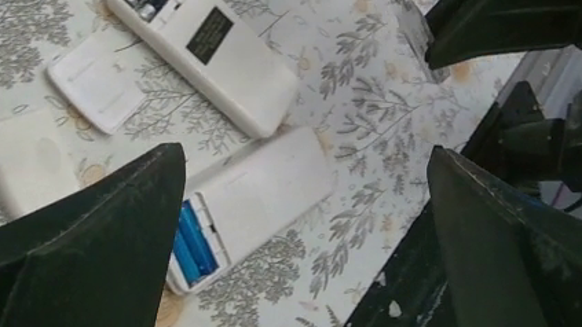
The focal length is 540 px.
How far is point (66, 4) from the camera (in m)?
0.292
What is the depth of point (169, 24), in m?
0.313
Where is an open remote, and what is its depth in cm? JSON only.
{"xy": [260, 195], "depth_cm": 33.5}
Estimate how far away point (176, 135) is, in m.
0.323
